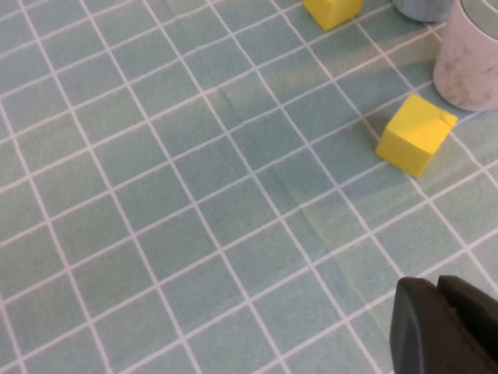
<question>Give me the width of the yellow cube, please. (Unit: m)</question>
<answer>Somewhere near 0.036 m.</answer>
